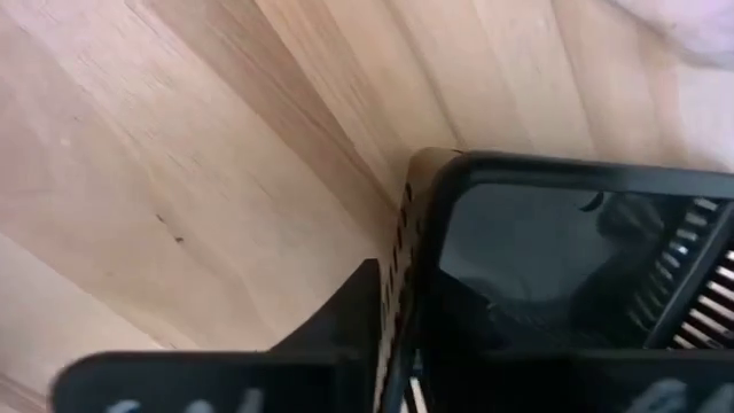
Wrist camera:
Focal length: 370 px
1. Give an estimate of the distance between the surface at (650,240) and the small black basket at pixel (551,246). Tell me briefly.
About 42mm.
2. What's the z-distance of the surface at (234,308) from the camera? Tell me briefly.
Somewhere near 129mm.
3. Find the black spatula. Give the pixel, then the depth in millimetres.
I'd need a view that shows the black spatula, and this one doesn't.
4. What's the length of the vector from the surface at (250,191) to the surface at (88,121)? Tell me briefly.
Roughly 45mm.
